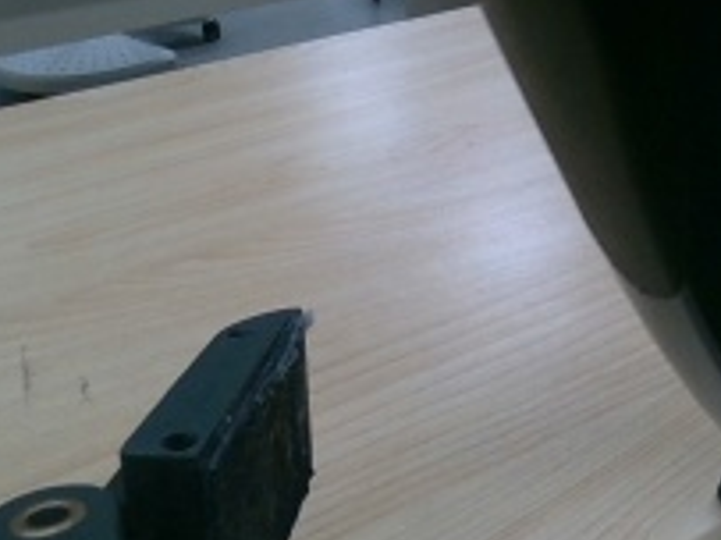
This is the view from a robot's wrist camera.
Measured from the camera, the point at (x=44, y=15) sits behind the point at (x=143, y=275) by one hundred four centimetres.
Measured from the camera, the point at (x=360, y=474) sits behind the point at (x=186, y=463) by nineteen centimetres.
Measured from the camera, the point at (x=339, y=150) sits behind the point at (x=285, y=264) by nine centimetres.
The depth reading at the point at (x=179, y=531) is seven centimetres.
